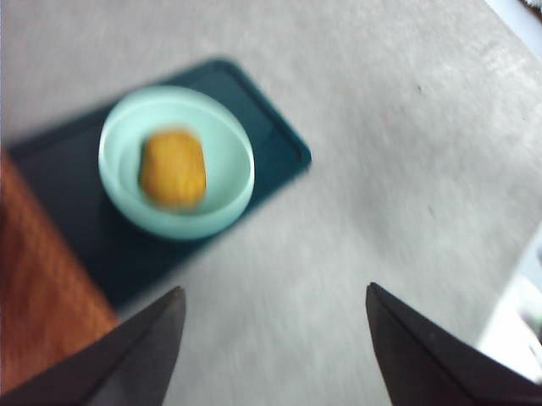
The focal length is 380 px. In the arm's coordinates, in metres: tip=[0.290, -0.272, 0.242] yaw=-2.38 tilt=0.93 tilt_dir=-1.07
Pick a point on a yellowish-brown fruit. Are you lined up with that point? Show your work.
Yellowish-brown fruit: at (172, 179)
Where the gripper would land if lowered vertically: (189, 375)
Gap right in the image: about -0.037 m
Gap up in the image: about 0.143 m
Image right, in the arm's axes = (cos(yaw), sin(yaw)) = (cos(-2.38), sin(-2.38)) = (-0.724, -0.690)
Image up, in the arm's axes = (-sin(yaw), cos(yaw)) = (0.690, -0.724)
Move = gap right * image right + gap up * image up = -0.037 * (-0.724, -0.690) + 0.143 * (0.690, -0.724) = (0.125, -0.078) m
Goal = tip + move = (0.290, -0.272) + (0.125, -0.078) = (0.415, -0.350) m
Length of the move = sqrt(0.125^2 + (-0.078)^2) = 0.147 m
Lined up (within 0.02 m)? 0.147 >= 0.02, so no
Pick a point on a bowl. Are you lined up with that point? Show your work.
Bowl: at (155, 107)
Where the gripper would land if lowered vertically: (189, 375)
Gap right in the image: about -0.061 m
Gap up in the image: about 0.209 m
Image right, in the arm's axes = (cos(yaw), sin(yaw)) = (cos(-2.38), sin(-2.38)) = (-0.724, -0.690)
Image up, in the arm's axes = (-sin(yaw), cos(yaw)) = (0.690, -0.724)
Move = gap right * image right + gap up * image up = -0.061 * (-0.724, -0.690) + 0.209 * (0.690, -0.724) = (0.188, -0.109) m
Goal = tip + move = (0.290, -0.272) + (0.188, -0.109) = (0.478, -0.381) m
Length of the move = sqrt(0.188^2 + (-0.109)^2) = 0.217 m
Lined up (within 0.02 m)? 0.217 >= 0.02, so no
